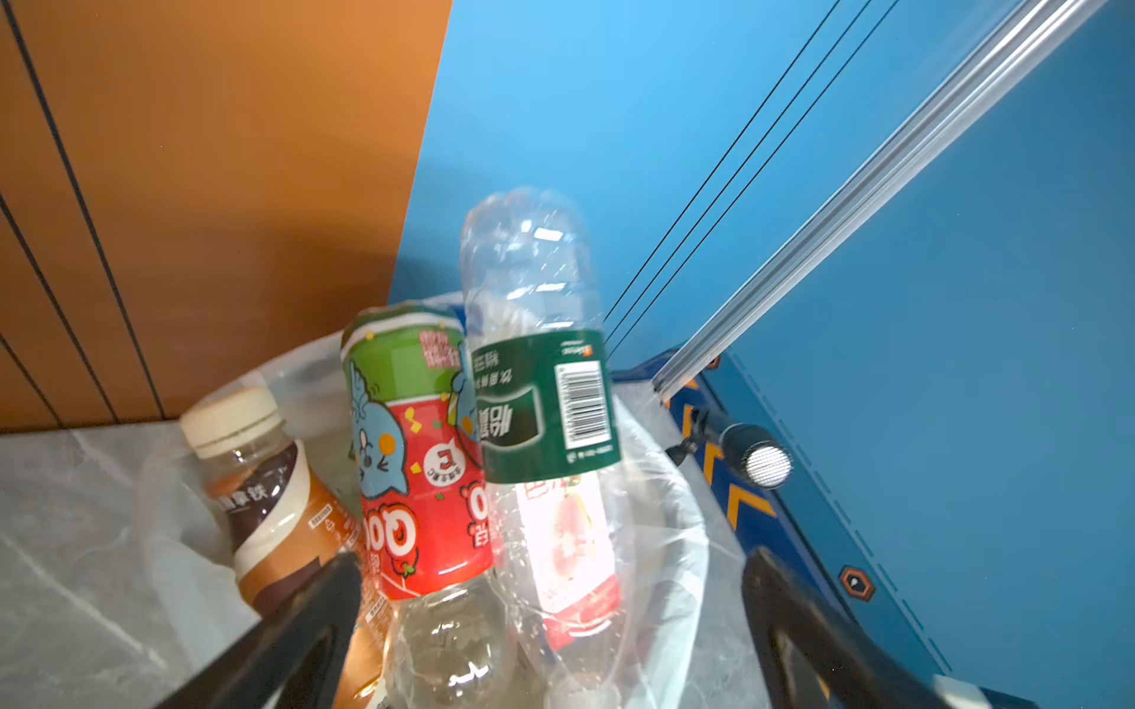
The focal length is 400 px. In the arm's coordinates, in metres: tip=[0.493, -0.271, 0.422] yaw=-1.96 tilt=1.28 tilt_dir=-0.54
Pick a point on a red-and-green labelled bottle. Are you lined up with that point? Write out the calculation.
Red-and-green labelled bottle: pixel (417, 461)
Spot straight below the gripper: (423, 666)
Gap right in the picture ≈ -0.027 m
Gap up in the picture ≈ 0.061 m
Picture right, in the arm's axes = (cos(yaw), sin(yaw)) = (cos(-1.96), sin(-1.96)) = (-0.379, -0.925)
Picture up, in the arm's axes = (-sin(yaw), cos(yaw)) = (0.925, -0.379)
Move = gap right × picture right + gap up × picture up = -0.027 × (-0.379, -0.925) + 0.061 × (0.925, -0.379) = (0.067, 0.002) m
Target = tip + move = (0.493, -0.271) + (0.067, 0.002) = (0.560, -0.269) m
Length of the move = √(0.067² + 0.002²) = 0.067 m
Lined up (within 0.02 m)? 0.067 ≥ 0.02, so no
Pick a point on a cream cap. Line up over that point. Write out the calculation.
Cream cap: pixel (233, 422)
Spot straight below the gripper: (423, 666)
Gap right in the picture ≈ -0.103 m
Gap up in the picture ≈ 0.070 m
Picture right, in the arm's axes = (cos(yaw), sin(yaw)) = (cos(-1.96), sin(-1.96)) = (-0.379, -0.925)
Picture up, in the arm's axes = (-sin(yaw), cos(yaw)) = (0.925, -0.379)
Move = gap right × picture right + gap up × picture up = -0.103 × (-0.379, -0.925) + 0.070 × (0.925, -0.379) = (0.104, 0.069) m
Target = tip + move = (0.493, -0.271) + (0.104, 0.069) = (0.597, -0.202) m
Length of the move = √(0.104² + 0.069²) = 0.125 m
Lined up to begin with (within 0.02 m)? 0.125 ≥ 0.02, so no
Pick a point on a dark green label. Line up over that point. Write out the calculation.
Dark green label: pixel (535, 408)
Spot straight below the gripper: (423, 666)
Gap right in the picture ≈ 0.007 m
Gap up in the picture ≈ 0.065 m
Picture right, in the arm's axes = (cos(yaw), sin(yaw)) = (cos(-1.96), sin(-1.96)) = (-0.379, -0.925)
Picture up, in the arm's axes = (-sin(yaw), cos(yaw)) = (0.925, -0.379)
Move = gap right × picture right + gap up × picture up = 0.007 × (-0.379, -0.925) + 0.065 × (0.925, -0.379) = (0.057, -0.031) m
Target = tip + move = (0.493, -0.271) + (0.057, -0.031) = (0.550, -0.302) m
Length of the move = √(0.057² + (-0.031)²) = 0.065 m
Lined up to begin with (within 0.02 m)? 0.065 ≥ 0.02, so no
